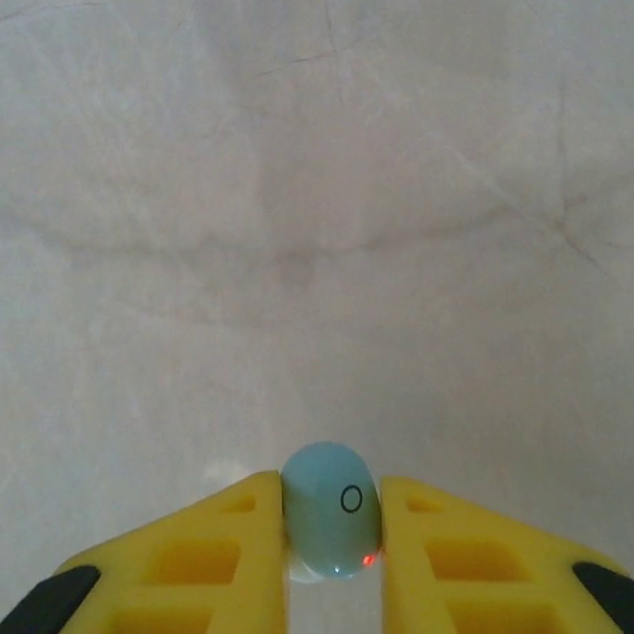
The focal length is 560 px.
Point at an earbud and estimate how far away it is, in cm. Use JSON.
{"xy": [331, 529], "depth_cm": 8.2}
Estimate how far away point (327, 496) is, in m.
0.083
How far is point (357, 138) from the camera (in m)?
0.108
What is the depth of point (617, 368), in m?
0.098
